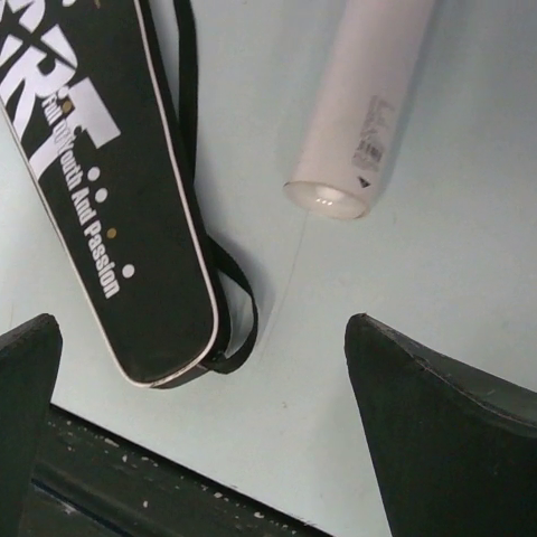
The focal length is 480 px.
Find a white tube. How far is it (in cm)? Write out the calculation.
Location: (332, 187)
Edge pixels: (320, 88), (400, 114)
Apparent size = sqrt((400 - 320)^2 + (114 - 88)^2) = 84 px
Actual size: about 6.0 cm
Depth = focal length * actual size / apparent size = 480 * 6.0 / 84 = 34.3 cm
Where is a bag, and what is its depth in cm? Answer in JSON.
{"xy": [68, 50], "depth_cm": 49.2}
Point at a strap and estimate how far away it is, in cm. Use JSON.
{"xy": [224, 364], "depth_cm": 35.8}
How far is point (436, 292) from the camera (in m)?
0.345
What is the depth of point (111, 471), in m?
0.395
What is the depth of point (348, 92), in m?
0.341
